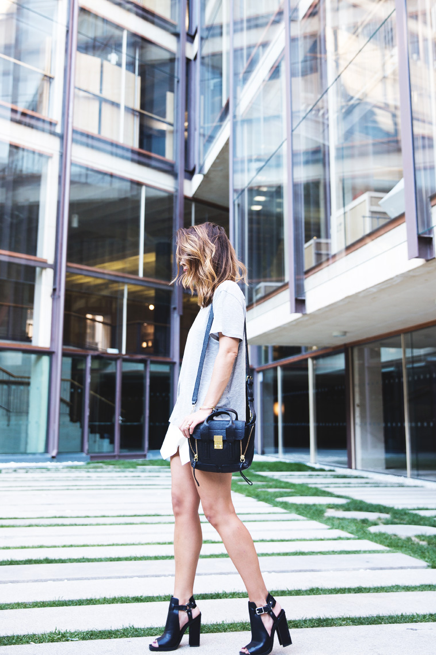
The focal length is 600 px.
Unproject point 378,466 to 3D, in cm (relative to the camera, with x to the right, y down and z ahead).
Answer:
(320, 278, 1192)

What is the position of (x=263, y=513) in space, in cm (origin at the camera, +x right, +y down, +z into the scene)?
(44, 178, 573)

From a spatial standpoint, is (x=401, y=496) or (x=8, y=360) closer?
(x=401, y=496)

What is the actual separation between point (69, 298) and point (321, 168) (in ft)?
25.3

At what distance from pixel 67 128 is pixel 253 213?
579 centimetres

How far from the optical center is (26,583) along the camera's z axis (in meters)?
3.06

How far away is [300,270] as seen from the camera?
32.6ft

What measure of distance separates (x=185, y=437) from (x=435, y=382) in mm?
8389

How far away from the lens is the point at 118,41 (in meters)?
17.0

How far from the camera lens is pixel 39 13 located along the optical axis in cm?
1523

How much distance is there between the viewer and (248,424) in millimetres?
2306

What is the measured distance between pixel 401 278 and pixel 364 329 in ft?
13.4

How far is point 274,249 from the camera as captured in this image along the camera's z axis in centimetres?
1186

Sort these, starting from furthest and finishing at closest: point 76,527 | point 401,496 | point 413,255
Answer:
point 401,496, point 413,255, point 76,527

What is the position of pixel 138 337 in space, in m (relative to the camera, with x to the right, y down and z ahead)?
(-2.15, 0.27, 16.11)

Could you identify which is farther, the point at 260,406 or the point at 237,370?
the point at 260,406

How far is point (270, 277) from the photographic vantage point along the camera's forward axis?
1191cm

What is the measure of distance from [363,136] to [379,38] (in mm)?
1368

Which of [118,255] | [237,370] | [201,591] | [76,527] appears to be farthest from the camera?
[118,255]

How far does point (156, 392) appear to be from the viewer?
16.2 metres

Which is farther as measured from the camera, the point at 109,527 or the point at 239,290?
the point at 109,527

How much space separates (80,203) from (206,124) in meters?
4.76

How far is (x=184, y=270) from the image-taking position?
258 cm
